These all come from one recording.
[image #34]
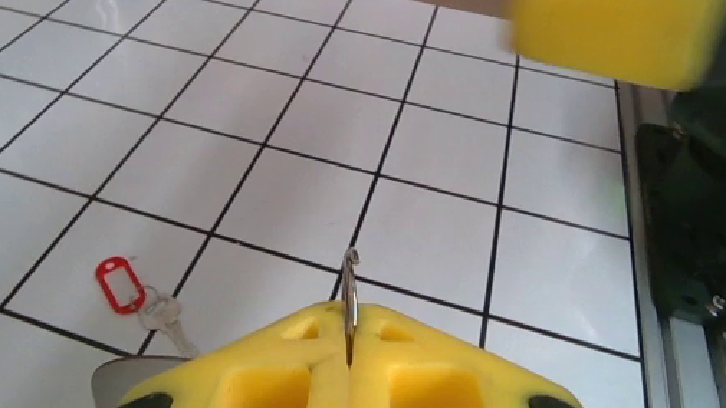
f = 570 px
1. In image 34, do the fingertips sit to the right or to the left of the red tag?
right
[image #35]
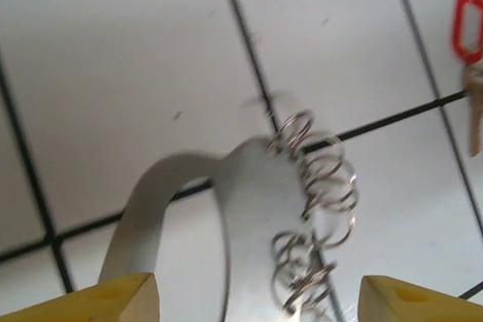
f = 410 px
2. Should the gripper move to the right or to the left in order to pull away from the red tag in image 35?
left
